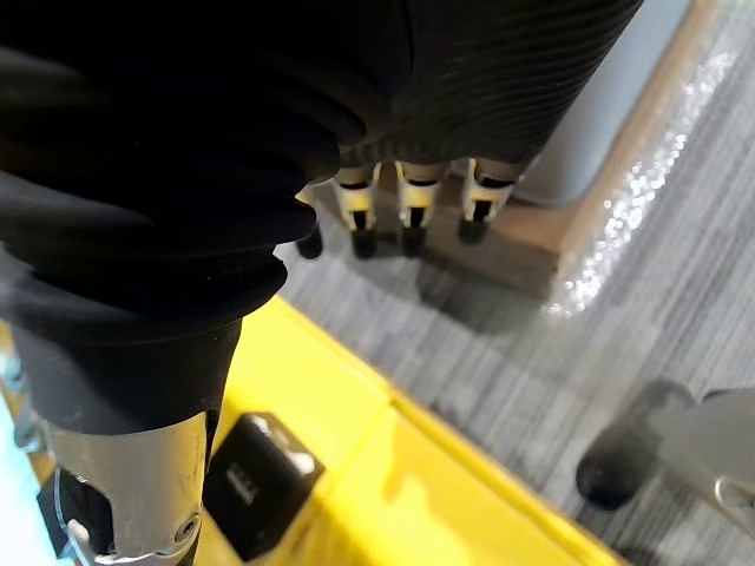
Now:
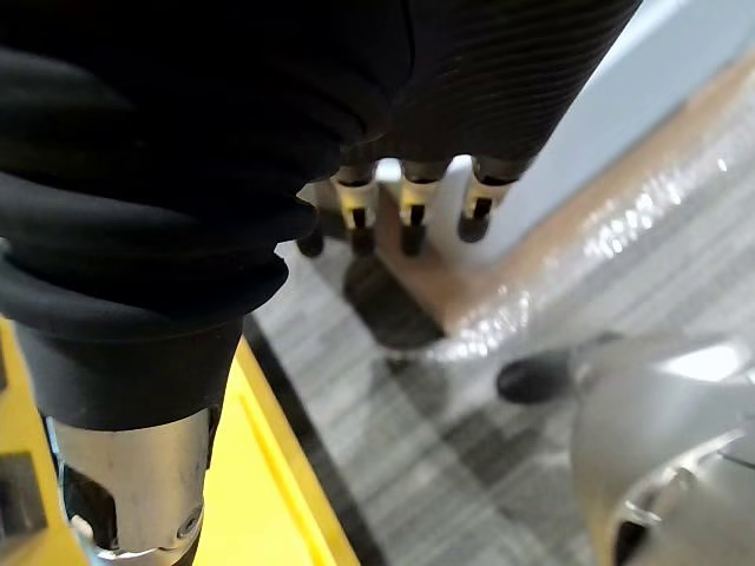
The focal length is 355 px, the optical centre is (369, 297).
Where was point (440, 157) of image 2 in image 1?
on the gripper
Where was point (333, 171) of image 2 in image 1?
on the gripper
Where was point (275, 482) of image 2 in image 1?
[462, 481]
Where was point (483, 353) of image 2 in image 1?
[589, 302]
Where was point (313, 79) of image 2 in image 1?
on the gripper
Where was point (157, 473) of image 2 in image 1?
on the gripper
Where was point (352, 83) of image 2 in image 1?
on the gripper
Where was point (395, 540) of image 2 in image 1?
[587, 530]
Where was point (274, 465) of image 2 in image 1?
[452, 463]
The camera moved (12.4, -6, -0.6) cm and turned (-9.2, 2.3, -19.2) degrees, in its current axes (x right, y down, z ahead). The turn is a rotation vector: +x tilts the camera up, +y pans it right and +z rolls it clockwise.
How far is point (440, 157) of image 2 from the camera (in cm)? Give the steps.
Same point in image 1: it moves with the camera, so can't triangulate
Depth by eye ≈ 11.2 cm
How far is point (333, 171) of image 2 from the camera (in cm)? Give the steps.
Same point in image 1: it moves with the camera, so can't triangulate
Depth by eye ≈ 6.8 cm
